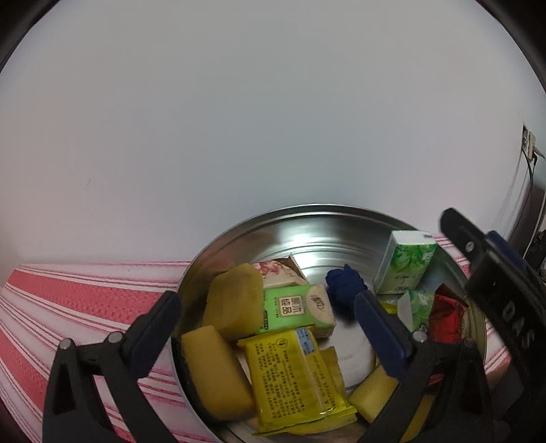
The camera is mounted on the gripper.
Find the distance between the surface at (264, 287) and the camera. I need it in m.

Roughly 0.177 m.

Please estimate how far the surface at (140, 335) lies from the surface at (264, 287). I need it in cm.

I'd say 12.3 cm.

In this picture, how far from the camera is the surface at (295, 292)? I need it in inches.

The surface at (295, 292) sits about 6.7 in away.

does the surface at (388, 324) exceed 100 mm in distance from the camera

No.

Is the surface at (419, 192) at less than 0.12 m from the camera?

No.

